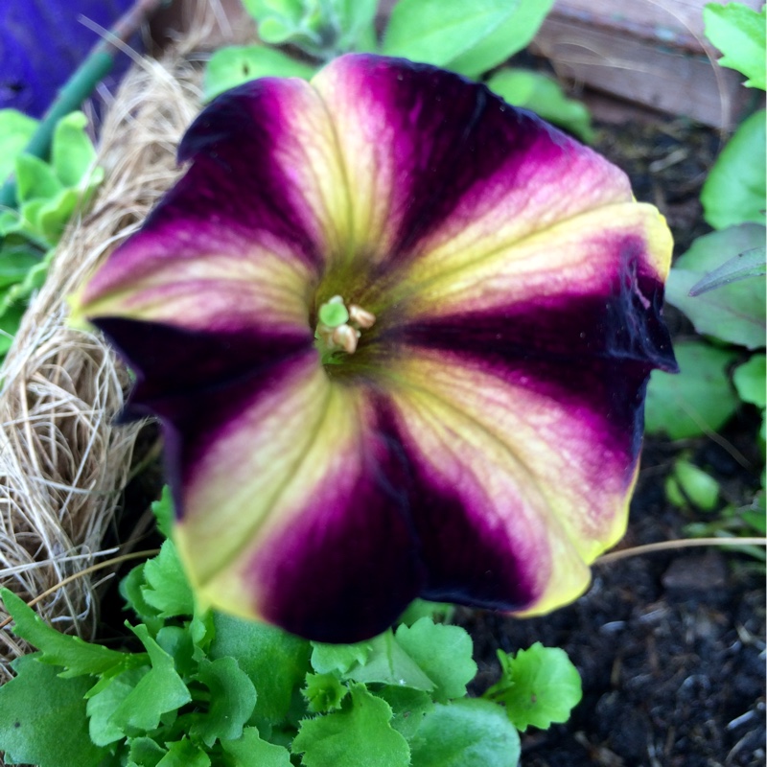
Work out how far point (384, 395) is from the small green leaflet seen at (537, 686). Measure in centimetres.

6.4cm or so.

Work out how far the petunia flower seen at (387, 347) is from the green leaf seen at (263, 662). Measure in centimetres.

5.0cm or so.

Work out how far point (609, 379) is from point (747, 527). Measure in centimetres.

9.3cm or so.

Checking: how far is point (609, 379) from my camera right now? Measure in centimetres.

Roughly 16.1cm from the viewpoint.

